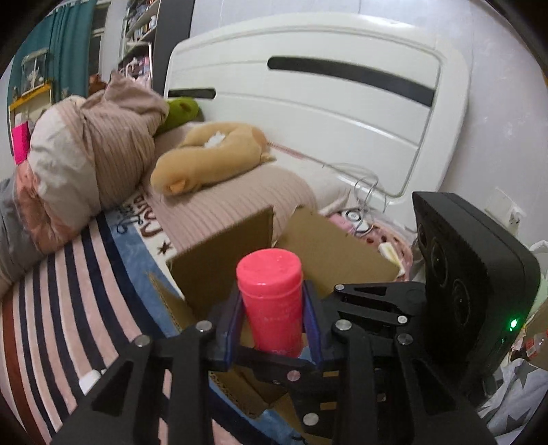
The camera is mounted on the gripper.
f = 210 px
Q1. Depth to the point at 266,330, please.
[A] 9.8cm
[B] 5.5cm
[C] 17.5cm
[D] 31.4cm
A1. A

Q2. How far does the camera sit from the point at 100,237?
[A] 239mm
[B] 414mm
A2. B

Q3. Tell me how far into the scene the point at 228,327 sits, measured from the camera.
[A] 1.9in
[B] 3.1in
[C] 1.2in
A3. B

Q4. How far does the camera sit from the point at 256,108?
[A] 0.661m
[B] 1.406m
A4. A

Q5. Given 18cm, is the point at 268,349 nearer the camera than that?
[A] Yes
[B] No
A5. A

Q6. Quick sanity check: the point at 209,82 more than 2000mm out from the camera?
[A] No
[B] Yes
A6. A

